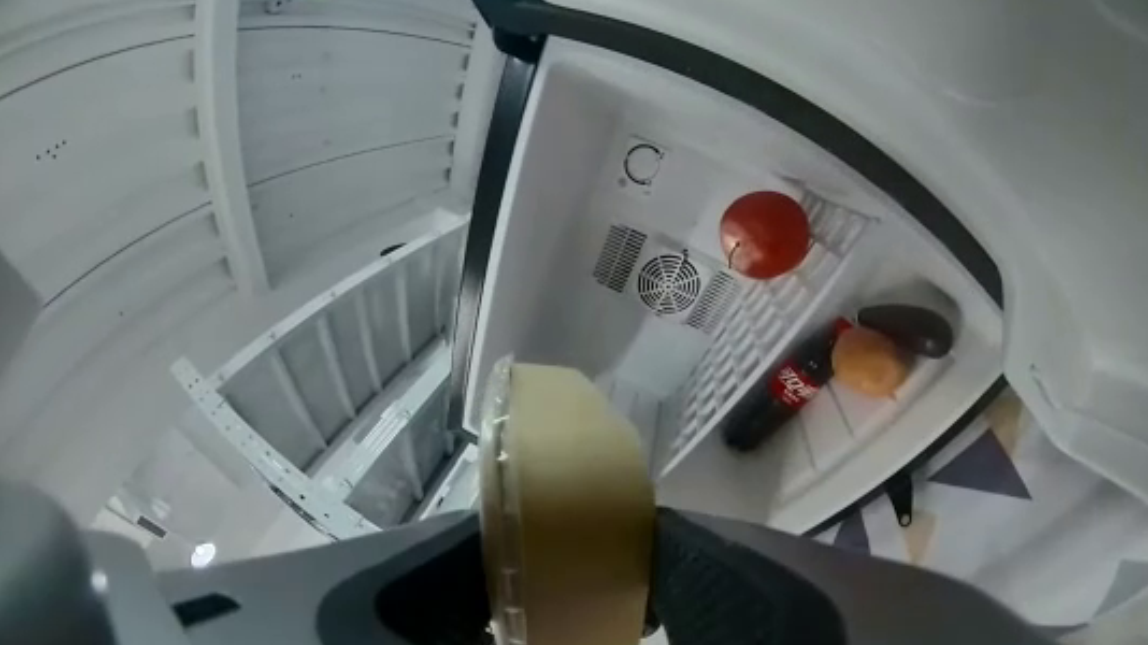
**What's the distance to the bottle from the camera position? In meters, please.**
The camera is 0.36 m from the bottle.

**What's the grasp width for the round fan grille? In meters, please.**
It's about 0.08 m across.

